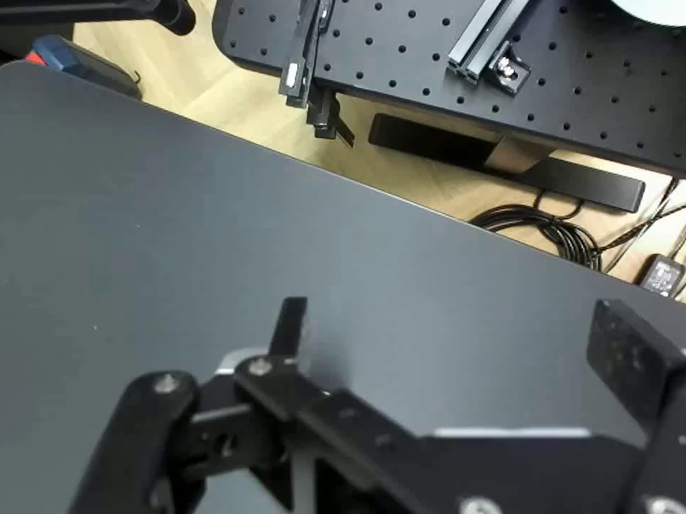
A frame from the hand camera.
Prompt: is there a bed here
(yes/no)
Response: no

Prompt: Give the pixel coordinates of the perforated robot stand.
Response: <409, 50>

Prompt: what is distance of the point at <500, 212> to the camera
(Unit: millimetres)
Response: 1249

